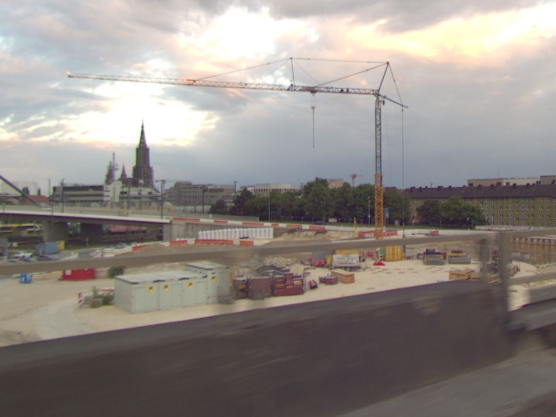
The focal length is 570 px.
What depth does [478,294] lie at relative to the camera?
171 feet

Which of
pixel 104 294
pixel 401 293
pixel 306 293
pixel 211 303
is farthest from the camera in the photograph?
pixel 104 294

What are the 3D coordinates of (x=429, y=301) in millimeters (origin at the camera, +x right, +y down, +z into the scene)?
(13689, 8103, 50204)

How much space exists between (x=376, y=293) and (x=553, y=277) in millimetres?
28143

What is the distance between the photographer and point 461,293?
168 ft

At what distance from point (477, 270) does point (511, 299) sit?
1761 cm

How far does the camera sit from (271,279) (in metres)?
68.4

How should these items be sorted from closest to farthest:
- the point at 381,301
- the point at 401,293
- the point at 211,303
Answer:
the point at 381,301 < the point at 401,293 < the point at 211,303

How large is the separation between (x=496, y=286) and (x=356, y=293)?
45.0 feet

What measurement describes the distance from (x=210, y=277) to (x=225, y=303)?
9.35 ft

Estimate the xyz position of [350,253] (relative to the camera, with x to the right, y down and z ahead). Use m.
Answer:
(9.68, 5.85, 74.59)

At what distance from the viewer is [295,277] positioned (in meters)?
65.5

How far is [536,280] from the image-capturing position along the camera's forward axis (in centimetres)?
6358

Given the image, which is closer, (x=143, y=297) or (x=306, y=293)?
(x=143, y=297)

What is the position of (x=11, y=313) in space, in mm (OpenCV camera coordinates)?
(-26450, 10168, 61987)

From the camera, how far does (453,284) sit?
180 ft

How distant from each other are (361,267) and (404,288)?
14.8 meters

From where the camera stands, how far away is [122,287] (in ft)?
190

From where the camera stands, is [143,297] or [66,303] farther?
[66,303]

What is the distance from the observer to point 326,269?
73847mm

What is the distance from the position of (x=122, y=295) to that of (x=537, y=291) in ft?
138

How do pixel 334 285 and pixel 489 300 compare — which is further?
pixel 334 285

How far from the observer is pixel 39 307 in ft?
209
